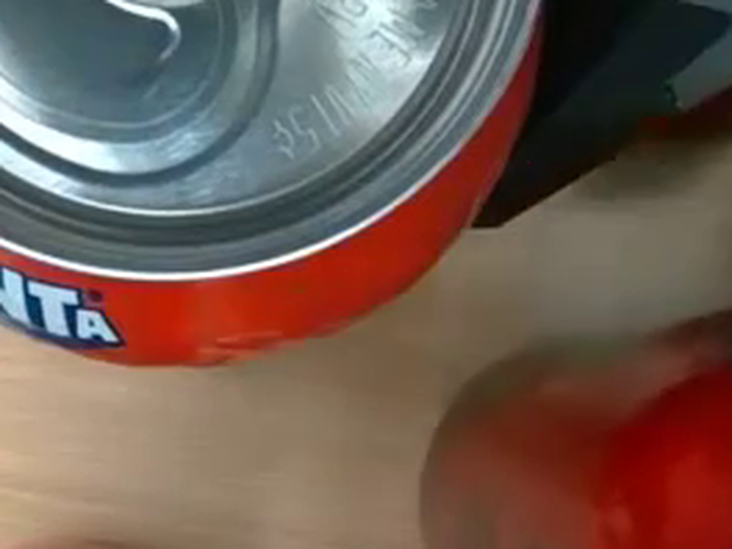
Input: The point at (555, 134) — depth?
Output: It's roughly 8.2 centimeters from the lens.
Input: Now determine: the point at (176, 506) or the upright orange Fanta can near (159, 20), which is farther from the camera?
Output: The point at (176, 506) sits farther back.
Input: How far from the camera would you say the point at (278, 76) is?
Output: It's about 7.0 centimeters away.
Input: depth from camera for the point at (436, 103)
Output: It's 7.1 centimeters away.
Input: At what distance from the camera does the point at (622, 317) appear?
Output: It's 18.9 centimeters away.
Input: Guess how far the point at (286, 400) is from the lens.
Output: 18.3 centimeters or so.
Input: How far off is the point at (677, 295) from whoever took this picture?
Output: Somewhere near 19.0 centimeters.
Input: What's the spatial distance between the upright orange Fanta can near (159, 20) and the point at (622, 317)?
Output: approx 14.0 centimeters
